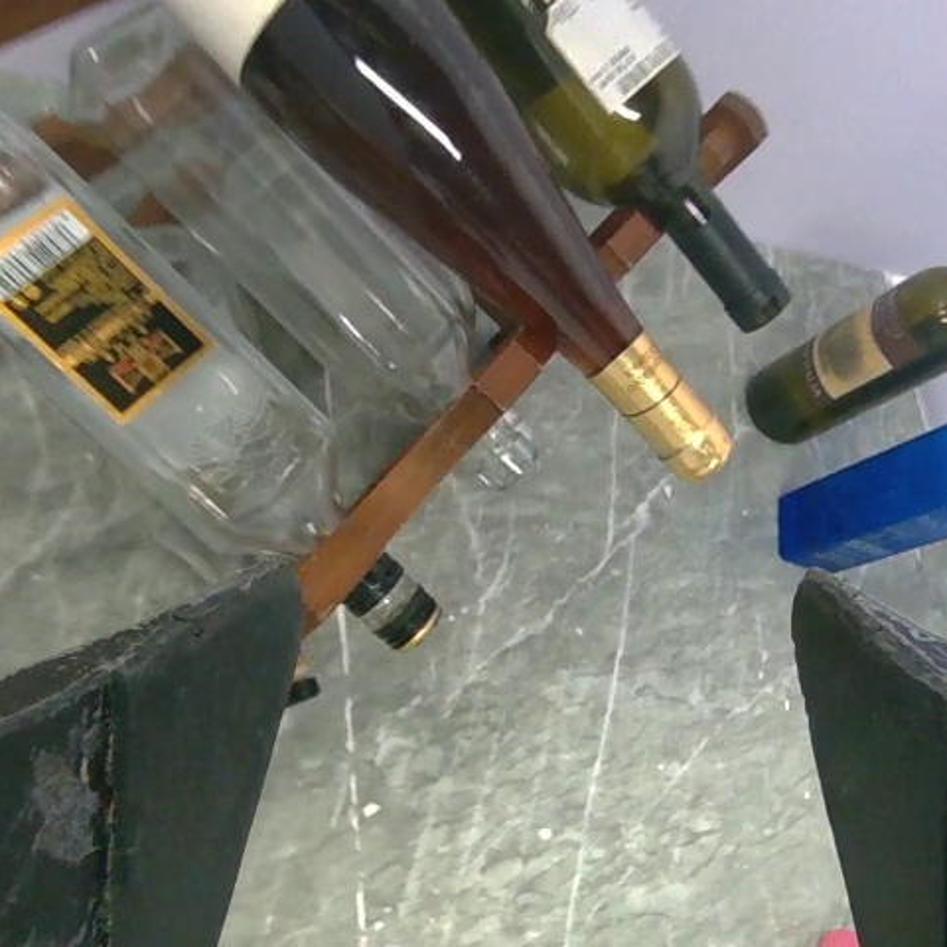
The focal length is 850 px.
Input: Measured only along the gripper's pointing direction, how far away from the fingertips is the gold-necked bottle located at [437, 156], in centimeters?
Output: 18.3cm.
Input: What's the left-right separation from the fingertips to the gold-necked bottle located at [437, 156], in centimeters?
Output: 4.4cm to the left.
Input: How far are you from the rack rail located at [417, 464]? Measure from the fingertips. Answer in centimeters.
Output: 15.2cm.
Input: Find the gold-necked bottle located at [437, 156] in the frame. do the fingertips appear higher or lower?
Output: Lower.
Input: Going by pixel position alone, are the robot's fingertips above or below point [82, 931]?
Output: Above.
